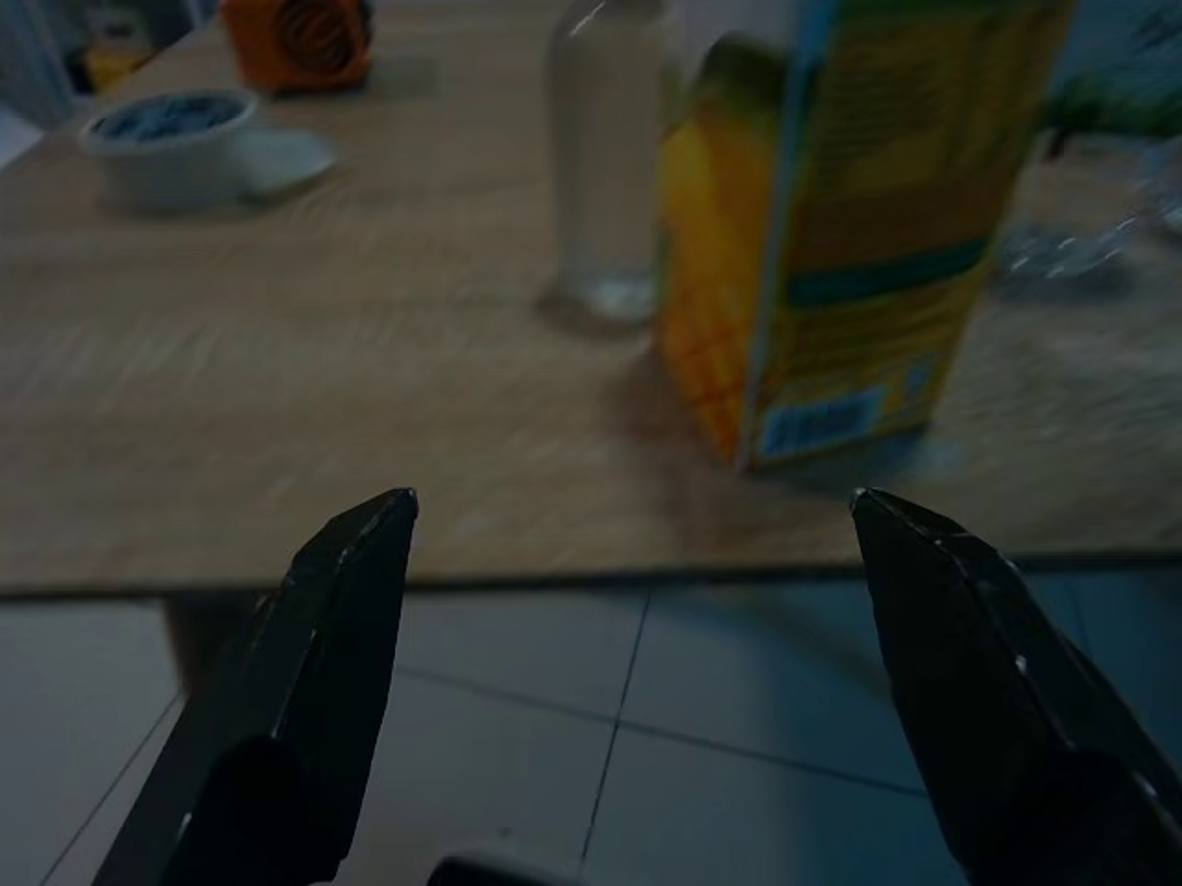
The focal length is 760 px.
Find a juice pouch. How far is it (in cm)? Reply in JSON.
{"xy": [843, 148], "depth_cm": 14.7}
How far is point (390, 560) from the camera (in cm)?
9.7
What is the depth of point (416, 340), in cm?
27.8
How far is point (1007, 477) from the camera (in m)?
0.214
